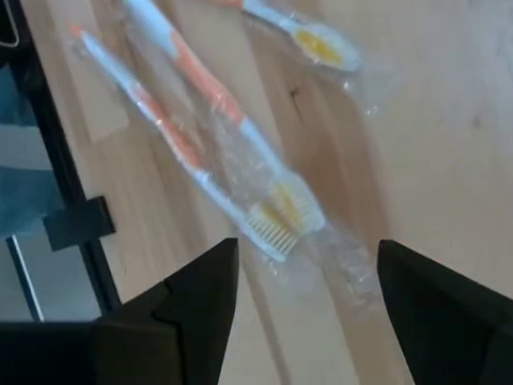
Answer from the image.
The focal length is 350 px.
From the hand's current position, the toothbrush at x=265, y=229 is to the left.
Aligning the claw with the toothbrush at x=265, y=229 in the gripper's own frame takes 0.016 m to the left and 0.026 m down.
